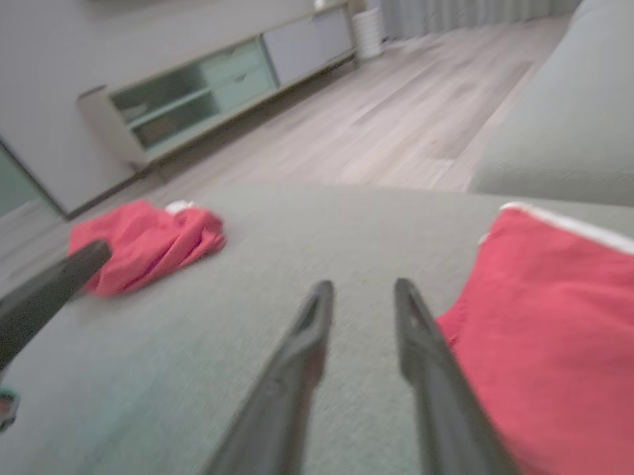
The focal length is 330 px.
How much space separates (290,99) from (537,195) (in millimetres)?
2570

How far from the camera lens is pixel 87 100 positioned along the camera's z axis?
5.992 feet

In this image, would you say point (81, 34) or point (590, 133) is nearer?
point (590, 133)

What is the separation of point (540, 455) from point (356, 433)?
95 millimetres

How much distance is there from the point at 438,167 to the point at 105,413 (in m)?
1.16

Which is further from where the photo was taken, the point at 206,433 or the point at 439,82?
the point at 439,82

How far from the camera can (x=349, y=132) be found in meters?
1.73

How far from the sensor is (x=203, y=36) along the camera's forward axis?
2.33 m

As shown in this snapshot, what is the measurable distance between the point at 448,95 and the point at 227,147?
1.35m

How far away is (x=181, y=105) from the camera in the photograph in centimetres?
209.1

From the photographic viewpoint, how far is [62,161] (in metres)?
1.94

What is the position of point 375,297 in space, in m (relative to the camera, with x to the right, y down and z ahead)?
(0.047, 0.049, 0.255)

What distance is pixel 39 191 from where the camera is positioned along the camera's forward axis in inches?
74.13

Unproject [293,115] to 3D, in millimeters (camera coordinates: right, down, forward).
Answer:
(-150, -820, 2307)

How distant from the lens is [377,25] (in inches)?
119.00

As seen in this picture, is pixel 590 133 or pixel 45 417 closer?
pixel 45 417

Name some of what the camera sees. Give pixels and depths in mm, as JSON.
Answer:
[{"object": "low cabinet", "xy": [214, 93], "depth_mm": 2060}]

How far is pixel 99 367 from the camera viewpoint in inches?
12.58
